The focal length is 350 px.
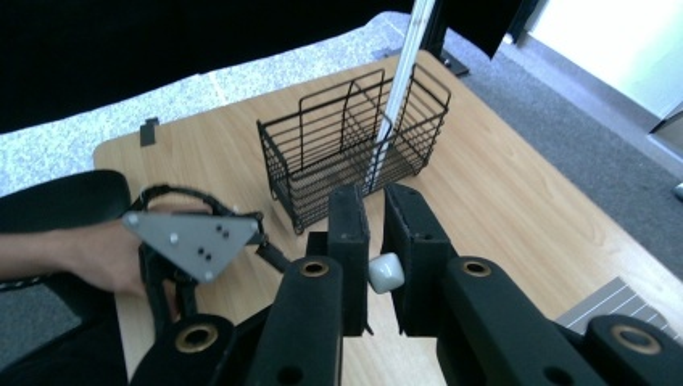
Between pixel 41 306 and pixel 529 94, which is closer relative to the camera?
pixel 41 306

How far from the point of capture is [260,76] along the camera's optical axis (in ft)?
5.264

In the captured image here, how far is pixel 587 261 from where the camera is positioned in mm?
431

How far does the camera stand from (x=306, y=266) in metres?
0.071

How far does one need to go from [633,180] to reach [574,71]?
61.2 centimetres

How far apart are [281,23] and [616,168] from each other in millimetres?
1417

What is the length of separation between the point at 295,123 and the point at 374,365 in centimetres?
36.7

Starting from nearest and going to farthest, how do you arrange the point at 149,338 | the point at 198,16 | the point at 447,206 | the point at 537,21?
the point at 149,338 → the point at 447,206 → the point at 198,16 → the point at 537,21

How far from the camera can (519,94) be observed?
62.49 inches

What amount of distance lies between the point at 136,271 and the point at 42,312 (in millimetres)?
1013

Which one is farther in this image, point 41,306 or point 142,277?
point 41,306

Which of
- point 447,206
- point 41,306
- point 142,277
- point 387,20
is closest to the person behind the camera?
point 142,277

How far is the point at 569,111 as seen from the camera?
153.2 cm

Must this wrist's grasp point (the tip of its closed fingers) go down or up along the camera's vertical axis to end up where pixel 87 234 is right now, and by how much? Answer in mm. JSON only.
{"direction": "down", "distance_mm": 31}

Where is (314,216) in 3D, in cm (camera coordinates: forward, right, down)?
(45.0, -3.3, 3.1)

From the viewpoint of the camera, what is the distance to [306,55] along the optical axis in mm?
1707

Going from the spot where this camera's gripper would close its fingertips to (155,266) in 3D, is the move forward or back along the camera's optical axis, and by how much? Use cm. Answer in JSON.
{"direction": "forward", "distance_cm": 16.3}

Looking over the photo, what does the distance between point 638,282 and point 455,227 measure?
222 millimetres

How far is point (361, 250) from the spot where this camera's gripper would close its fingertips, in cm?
3.5

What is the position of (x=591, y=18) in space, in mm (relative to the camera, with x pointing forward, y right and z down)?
(1506, 1090, -755)

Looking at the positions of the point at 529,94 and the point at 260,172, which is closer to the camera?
the point at 260,172

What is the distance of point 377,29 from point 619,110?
1194 mm

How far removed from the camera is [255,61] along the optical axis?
1658 mm

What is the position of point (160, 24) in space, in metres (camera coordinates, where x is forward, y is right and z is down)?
(1.125, -0.584, -0.543)

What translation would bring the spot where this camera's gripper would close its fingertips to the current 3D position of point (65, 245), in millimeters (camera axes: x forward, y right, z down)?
(200, -257, 41)

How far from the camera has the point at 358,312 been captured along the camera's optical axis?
79 millimetres

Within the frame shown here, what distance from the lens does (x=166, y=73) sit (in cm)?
126.3
